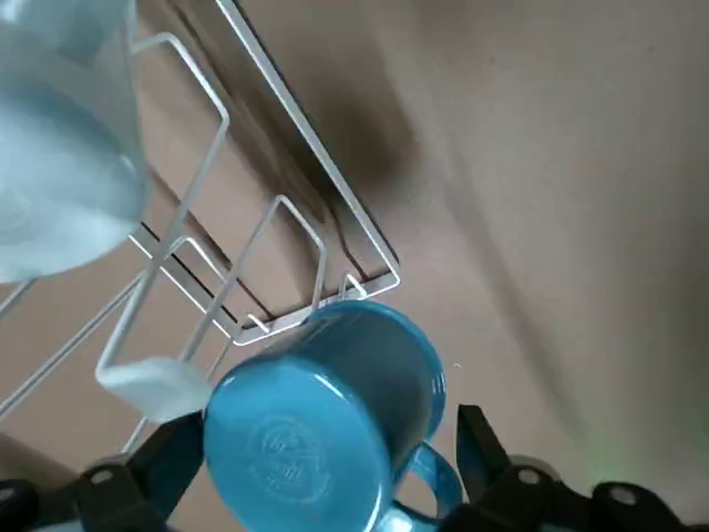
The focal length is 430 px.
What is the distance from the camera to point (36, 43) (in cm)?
6.5

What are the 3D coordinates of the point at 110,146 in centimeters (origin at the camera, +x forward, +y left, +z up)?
(7.6, 4.4, 2.2)

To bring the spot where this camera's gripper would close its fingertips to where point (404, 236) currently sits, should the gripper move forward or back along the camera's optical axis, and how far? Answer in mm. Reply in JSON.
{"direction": "forward", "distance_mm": 102}

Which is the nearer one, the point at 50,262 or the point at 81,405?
the point at 50,262

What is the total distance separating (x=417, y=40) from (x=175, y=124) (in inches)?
4.99

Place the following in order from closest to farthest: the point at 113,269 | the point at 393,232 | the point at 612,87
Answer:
the point at 612,87, the point at 393,232, the point at 113,269

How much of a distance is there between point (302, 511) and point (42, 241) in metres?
0.100

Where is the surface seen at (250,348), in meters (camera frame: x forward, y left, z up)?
(0.322, 0.079, -0.057)

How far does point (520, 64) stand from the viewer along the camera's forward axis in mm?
196

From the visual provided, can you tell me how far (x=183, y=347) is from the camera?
0.327 meters

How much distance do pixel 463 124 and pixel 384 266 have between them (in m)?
0.097

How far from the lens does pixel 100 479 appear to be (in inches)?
3.72

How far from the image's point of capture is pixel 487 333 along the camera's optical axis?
1.000 ft

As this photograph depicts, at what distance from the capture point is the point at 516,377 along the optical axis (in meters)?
0.334

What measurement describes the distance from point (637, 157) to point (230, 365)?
0.989ft

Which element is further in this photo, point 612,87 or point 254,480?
point 612,87

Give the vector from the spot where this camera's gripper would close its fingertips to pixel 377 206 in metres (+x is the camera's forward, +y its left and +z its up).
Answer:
(0.090, -0.020, 0.088)

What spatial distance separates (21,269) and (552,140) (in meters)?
0.223

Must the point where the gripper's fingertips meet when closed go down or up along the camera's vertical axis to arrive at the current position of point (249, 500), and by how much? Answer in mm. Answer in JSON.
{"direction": "down", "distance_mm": 20}

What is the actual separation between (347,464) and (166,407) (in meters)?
0.051

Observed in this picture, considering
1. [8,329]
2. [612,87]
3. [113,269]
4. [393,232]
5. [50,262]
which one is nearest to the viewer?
[50,262]

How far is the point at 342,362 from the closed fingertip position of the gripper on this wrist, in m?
0.036

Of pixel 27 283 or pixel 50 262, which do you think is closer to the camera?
pixel 50 262

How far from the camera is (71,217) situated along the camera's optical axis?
0.276ft

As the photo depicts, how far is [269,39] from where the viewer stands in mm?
194

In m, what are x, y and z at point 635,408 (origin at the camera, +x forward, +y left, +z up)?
(0.352, -0.230, -0.113)

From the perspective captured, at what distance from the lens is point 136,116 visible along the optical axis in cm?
8.7
